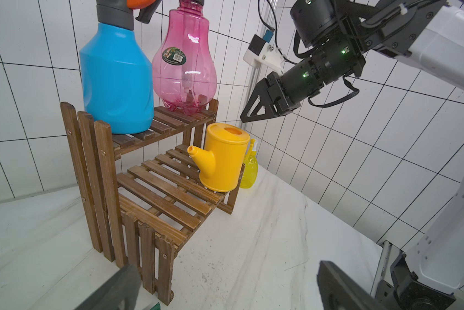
(1) In a horizontally flipped copy of this image, which side of the blue sprayer at x=115, y=65 would the yellow watering can at x=218, y=161 be on, right or left?
Solution: left
(2) In the camera's view, which way would the pink sprayer at x=185, y=76 need to slide to line up with the blue sprayer at x=115, y=65: right or left?
Solution: left
(3) For 'the gripper does not have the pink sprayer at x=185, y=76 on its ___ side' to be accurate in the camera view, which word goes in the blank, right or left?
Solution: right
